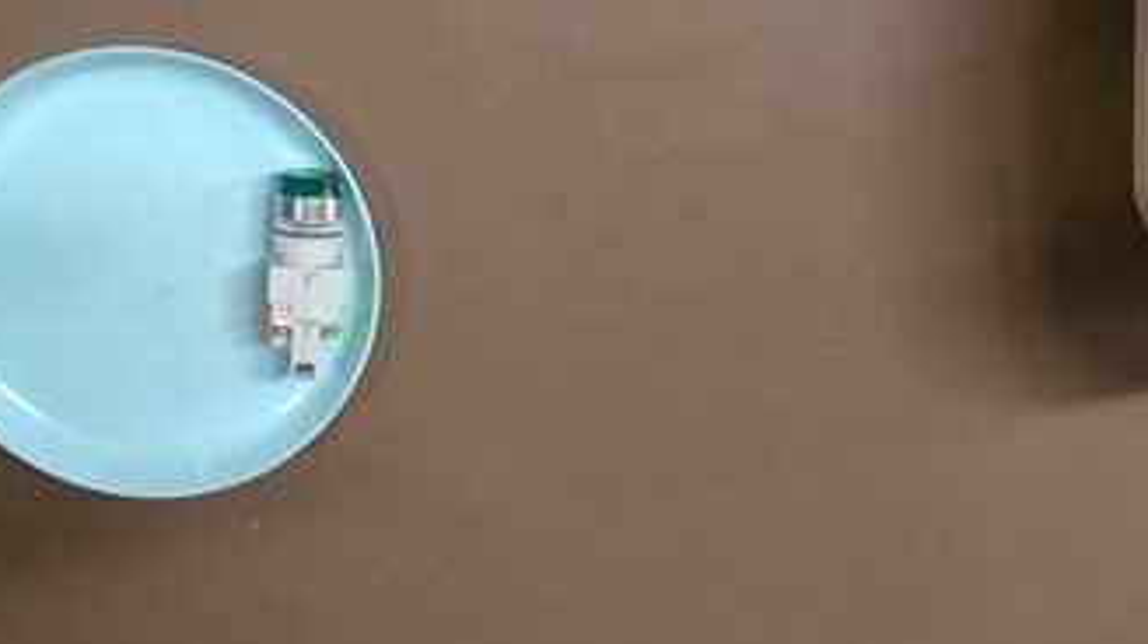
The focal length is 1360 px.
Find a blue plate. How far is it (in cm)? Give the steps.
Location: (89, 215)
Opposite edges: (143, 50), (143, 495)
Apparent span = 495 - 50 = 445 px
True span ~ 18.1 cm
Depth = focal length * true span / apparent span = 1360 * 18.1 / 445 = 55.3 cm
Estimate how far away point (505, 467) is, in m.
0.60
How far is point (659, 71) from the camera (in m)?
0.55
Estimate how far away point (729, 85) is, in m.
0.55
